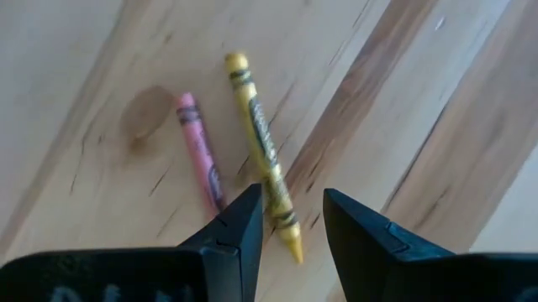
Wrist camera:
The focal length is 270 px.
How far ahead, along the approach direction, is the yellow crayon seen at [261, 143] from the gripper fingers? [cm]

approximately 1.6 centimetres

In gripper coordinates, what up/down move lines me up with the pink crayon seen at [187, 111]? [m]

up: 0.031 metres

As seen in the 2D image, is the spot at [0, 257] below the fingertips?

yes

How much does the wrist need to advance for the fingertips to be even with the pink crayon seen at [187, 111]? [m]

approximately 0.019 metres

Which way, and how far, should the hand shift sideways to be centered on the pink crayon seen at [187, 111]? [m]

left: 0.047 metres

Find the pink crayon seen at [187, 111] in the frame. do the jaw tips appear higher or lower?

lower

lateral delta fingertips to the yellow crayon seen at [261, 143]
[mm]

left: 16 millimetres

